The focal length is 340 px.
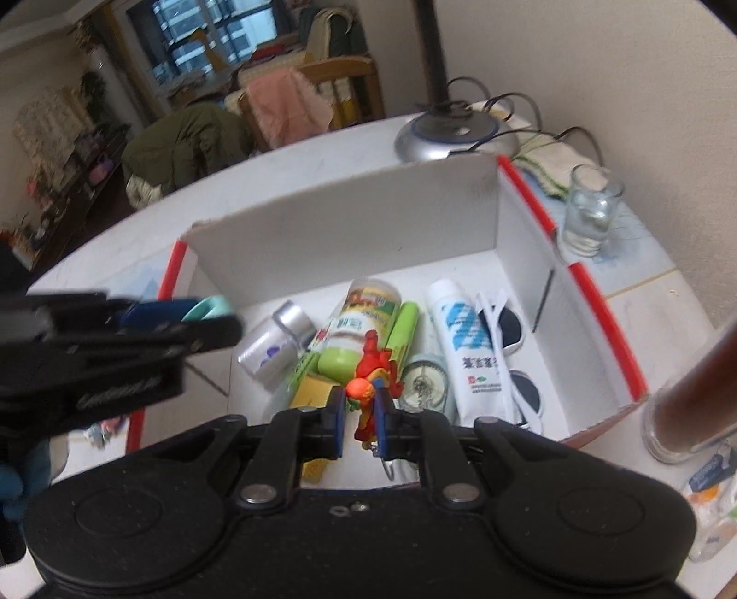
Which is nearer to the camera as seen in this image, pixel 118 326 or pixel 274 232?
pixel 118 326

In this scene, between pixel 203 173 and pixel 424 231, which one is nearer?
pixel 424 231

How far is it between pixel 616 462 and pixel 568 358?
9.7 cm

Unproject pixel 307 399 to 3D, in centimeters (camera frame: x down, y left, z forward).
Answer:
(6.0, 3.8, 23.7)

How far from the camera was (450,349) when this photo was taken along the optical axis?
23.3 cm

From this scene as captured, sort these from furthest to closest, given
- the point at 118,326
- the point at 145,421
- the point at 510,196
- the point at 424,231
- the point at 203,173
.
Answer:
the point at 203,173 > the point at 424,231 > the point at 510,196 > the point at 145,421 > the point at 118,326

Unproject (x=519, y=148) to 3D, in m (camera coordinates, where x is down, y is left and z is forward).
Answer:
(-0.232, -0.219, 0.402)

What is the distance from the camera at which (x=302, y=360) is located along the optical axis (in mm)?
273

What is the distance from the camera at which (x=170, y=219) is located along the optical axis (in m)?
0.515

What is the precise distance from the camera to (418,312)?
27.5 cm

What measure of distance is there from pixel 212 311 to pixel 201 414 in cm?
10.8

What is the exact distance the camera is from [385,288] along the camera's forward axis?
267mm

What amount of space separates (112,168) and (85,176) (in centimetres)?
43.0

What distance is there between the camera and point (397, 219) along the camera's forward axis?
28.2cm

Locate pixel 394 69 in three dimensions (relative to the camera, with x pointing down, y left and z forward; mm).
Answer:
(-1452, -189, 1647)

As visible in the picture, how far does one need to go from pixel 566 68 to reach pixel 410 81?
67.40 inches

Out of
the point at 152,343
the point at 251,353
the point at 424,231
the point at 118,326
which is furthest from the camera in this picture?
the point at 424,231

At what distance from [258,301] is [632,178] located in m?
0.518

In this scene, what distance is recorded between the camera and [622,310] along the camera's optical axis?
0.815 feet

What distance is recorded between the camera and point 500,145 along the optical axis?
15.23 inches

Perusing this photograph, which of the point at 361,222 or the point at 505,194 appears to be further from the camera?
the point at 361,222

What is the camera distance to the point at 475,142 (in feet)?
1.275

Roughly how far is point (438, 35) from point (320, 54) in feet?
5.775
